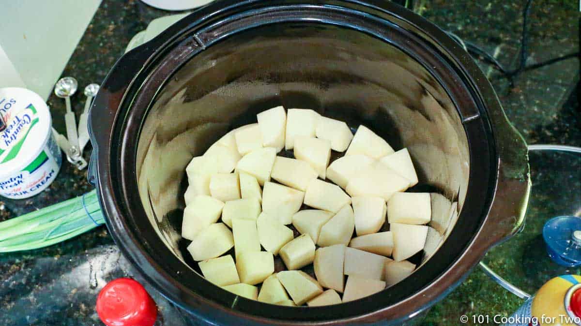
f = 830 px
The longest side of the raw potato chunk at (377, 183) is approximately 55mm.
The distance from the peeled potato piece at (368, 144) to the raw potato chunk at (377, 183) is 43mm.
